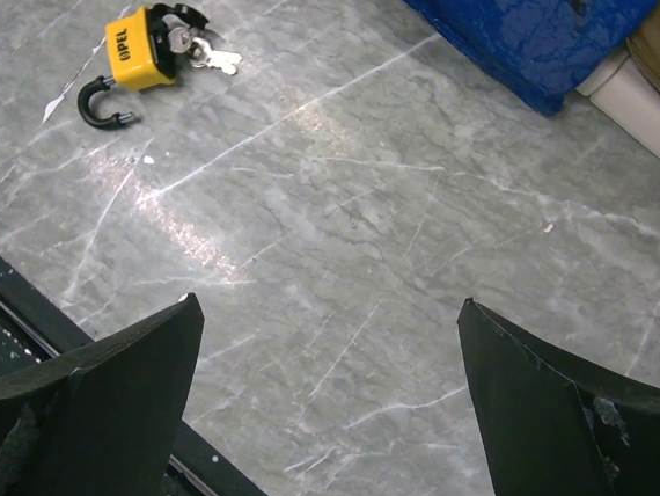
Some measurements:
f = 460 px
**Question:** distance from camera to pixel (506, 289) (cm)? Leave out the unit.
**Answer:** 31

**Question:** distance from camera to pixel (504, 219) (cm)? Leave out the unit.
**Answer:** 31

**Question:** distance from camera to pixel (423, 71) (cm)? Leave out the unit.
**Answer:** 32

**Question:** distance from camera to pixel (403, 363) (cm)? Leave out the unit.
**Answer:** 32

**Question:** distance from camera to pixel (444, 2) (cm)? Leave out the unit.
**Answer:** 26

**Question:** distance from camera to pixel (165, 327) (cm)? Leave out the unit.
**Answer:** 12

